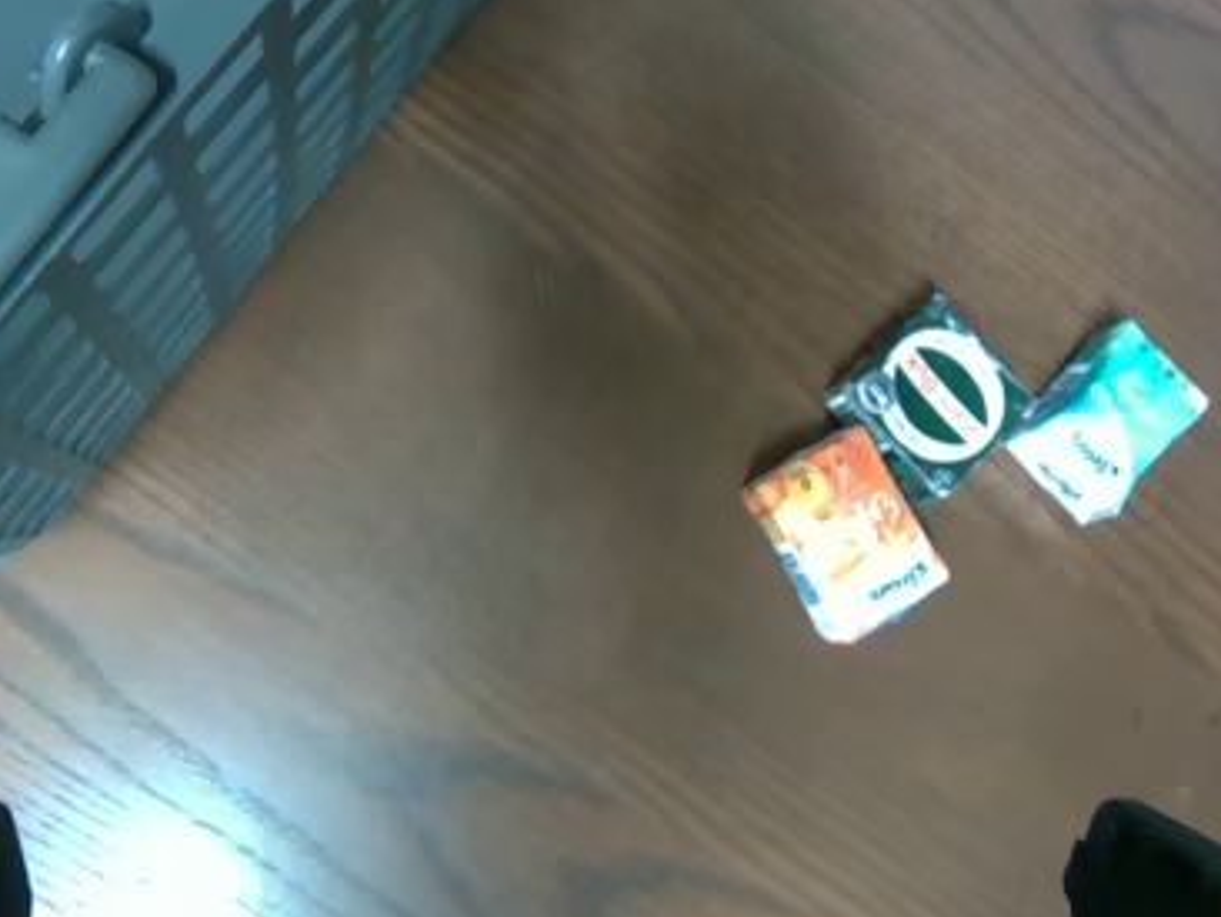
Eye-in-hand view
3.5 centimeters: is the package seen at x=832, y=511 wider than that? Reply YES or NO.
YES
